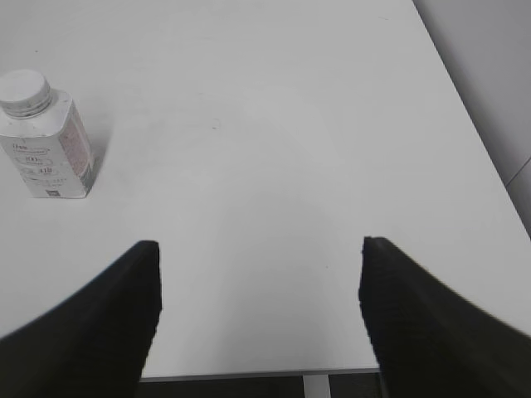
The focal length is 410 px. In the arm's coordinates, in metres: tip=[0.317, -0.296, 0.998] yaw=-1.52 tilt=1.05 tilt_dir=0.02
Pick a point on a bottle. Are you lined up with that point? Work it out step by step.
Bottle: at (43, 136)
Spot straight below the gripper: (241, 397)
Error right in the picture ≈ -0.166 m
Error up in the picture ≈ 0.179 m
Picture right, in the arm's axes = (cos(yaw), sin(yaw)) = (cos(-1.52), sin(-1.52)) = (0.051, -0.999)
Picture up, in the arm's axes = (-sin(yaw), cos(yaw)) = (0.999, 0.051)
Move = error right × picture right + error up × picture up = -0.166 × (0.051, -0.999) + 0.179 × (0.999, 0.051) = (0.170, 0.175) m
Target = tip + move = (0.317, -0.296) + (0.170, 0.175) = (0.487, -0.121) m
Length of the move = √(0.170² + 0.175²) = 0.244 m
Lined up (within 0.02 m)? 0.244 ≥ 0.02, so no
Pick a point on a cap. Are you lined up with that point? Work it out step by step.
Cap: at (25, 89)
Spot straight below the gripper: (241, 397)
Error right in the picture ≈ -0.176 m
Error up in the picture ≈ 0.201 m
Picture right, in the arm's axes = (cos(yaw), sin(yaw)) = (cos(-1.52), sin(-1.52)) = (0.051, -0.999)
Picture up, in the arm's axes = (-sin(yaw), cos(yaw)) = (0.999, 0.051)
Move = error right × picture right + error up × picture up = -0.176 × (0.051, -0.999) + 0.201 × (0.999, 0.051) = (0.192, 0.186) m
Target = tip + move = (0.317, -0.296) + (0.192, 0.186) = (0.509, -0.110) m
Length of the move = √(0.192² + 0.186²) = 0.267 m
Lined up (within 0.02 m)? 0.267 ≥ 0.02, so no
